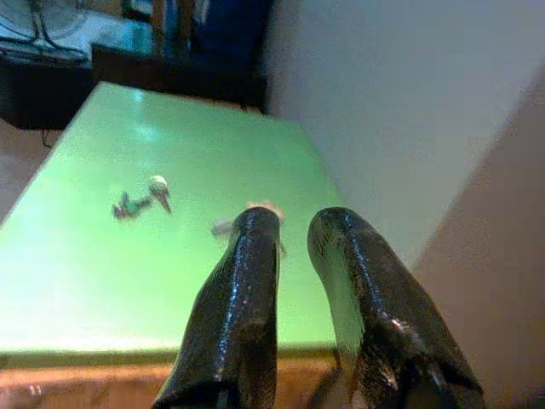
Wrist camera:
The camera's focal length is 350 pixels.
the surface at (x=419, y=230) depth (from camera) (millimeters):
399
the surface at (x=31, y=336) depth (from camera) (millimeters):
272
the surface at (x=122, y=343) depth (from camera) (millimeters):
287
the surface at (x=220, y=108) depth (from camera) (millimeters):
815
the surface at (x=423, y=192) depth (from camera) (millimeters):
397
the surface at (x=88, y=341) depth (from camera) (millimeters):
281
